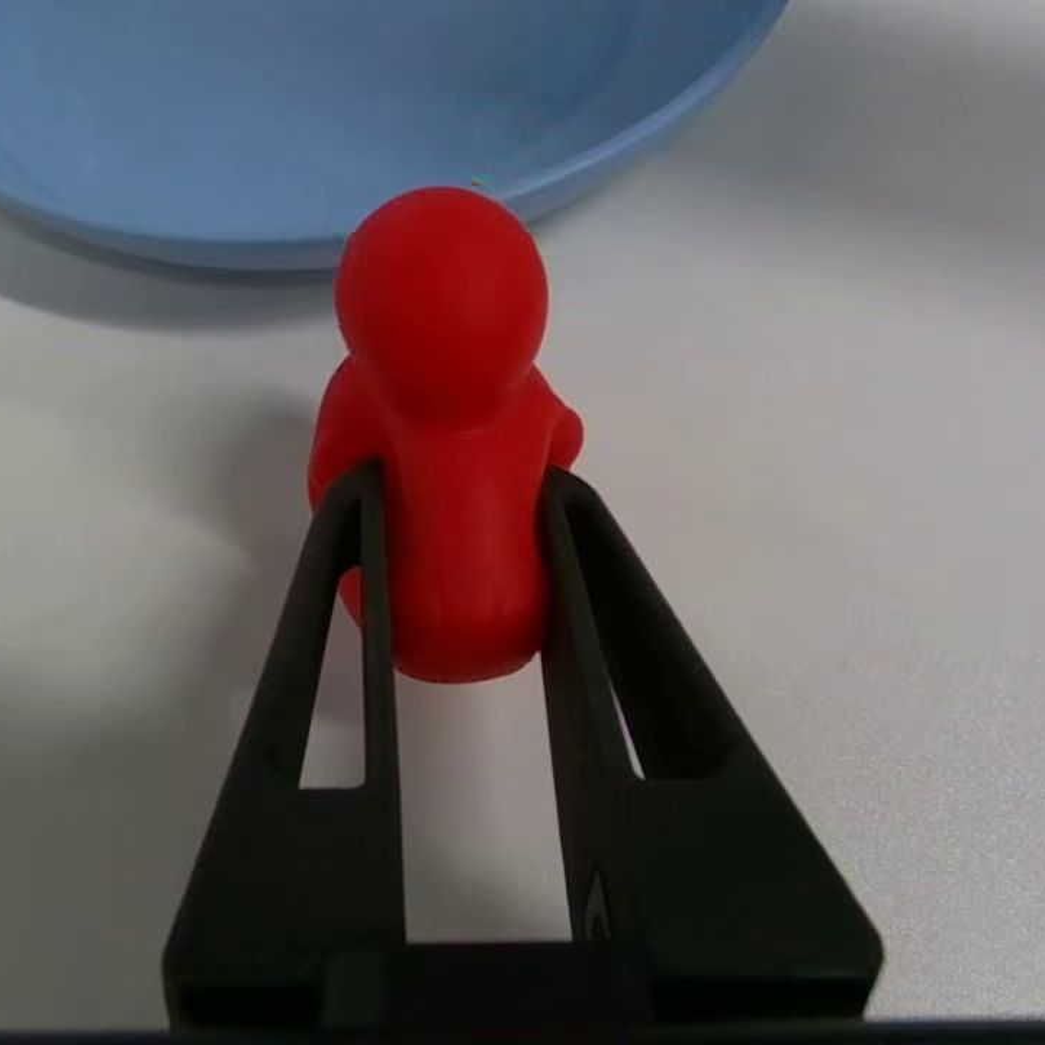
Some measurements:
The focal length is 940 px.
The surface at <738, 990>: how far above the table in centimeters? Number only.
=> 7.3
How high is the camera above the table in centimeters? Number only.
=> 14.2
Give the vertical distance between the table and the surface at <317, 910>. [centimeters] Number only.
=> 7.3
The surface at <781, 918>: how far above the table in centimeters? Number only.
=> 7.2
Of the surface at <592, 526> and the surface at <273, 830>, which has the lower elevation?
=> surface at <592, 526>
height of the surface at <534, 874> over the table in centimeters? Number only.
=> 0.0
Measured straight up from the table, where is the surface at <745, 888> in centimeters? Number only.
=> 7.1
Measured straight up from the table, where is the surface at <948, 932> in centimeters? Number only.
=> 0.0
